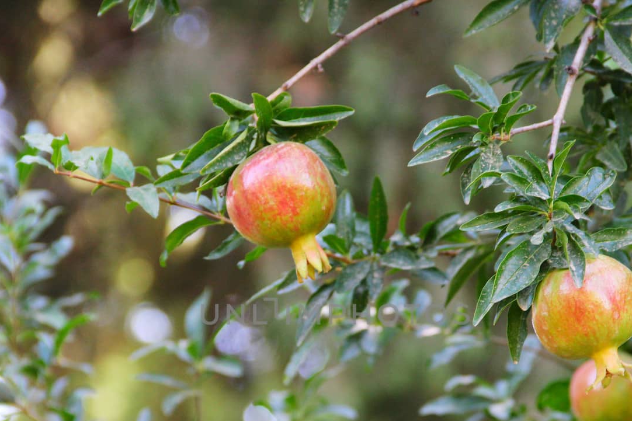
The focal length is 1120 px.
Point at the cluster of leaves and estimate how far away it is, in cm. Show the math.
Position in the image: (471, 134)
Edges: (446, 174), (491, 85)
Size in pixels = √((491 - 446)² + (174 - 85)²) = 100 px
Physical size ≈ 6.6 cm
Depth = focal length × physical size / size in pixels = 1120 × 6.6 / 100 = 73.9 cm
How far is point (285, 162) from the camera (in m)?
0.743
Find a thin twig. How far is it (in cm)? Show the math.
Position in the image: (160, 197)
Edges: (55, 169), (231, 221)
Size in pixels = √((231 - 55)² + (221 - 169)²) = 184 px
Physical size ≈ 13.8 cm
Depth = focal length × physical size / size in pixels = 1120 × 13.8 / 184 = 84.0 cm
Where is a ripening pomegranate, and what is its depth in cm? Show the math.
Position in the image: (284, 202)
Edges: (260, 149), (315, 272)
Size in pixels = √((315 - 260)² + (272 - 149)²) = 135 px
Physical size ≈ 9.0 cm
Depth = focal length × physical size / size in pixels = 1120 × 9.0 / 135 = 74.7 cm
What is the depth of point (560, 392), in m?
1.091
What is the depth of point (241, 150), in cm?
76.4
